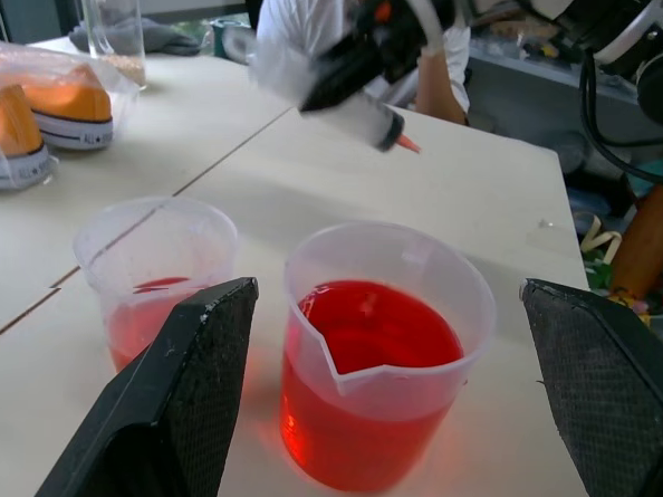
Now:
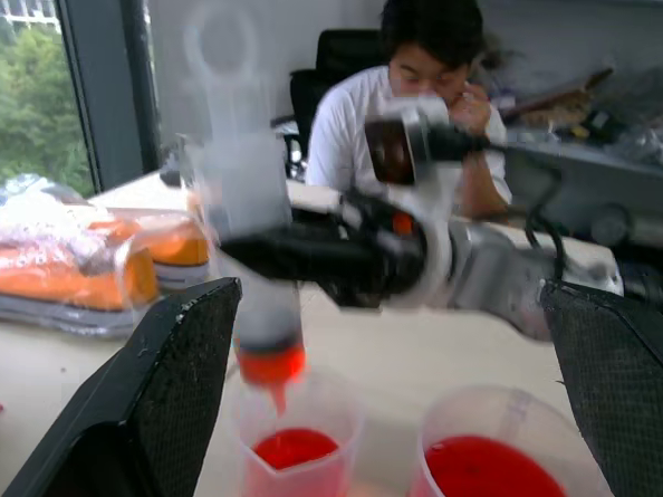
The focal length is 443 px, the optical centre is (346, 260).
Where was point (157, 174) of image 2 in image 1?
[68, 37]
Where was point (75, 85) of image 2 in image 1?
out of view
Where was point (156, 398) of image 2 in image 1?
on the gripper
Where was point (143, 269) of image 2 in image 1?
[16, 112]
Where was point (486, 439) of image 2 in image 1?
[381, 286]
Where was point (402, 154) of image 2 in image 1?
out of view
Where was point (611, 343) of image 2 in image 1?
on the gripper
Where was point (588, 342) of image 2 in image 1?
on the gripper
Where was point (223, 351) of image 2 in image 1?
on the gripper
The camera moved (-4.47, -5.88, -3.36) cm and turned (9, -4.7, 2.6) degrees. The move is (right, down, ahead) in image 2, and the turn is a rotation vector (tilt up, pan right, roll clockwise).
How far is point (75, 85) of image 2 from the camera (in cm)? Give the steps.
Same point in image 1: out of view, so can't triangulate
Depth by eye ≈ 103.4 cm
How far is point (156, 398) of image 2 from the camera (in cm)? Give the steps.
Same point in image 1: it moves with the camera, so can't triangulate
Depth by eye ≈ 6.3 cm
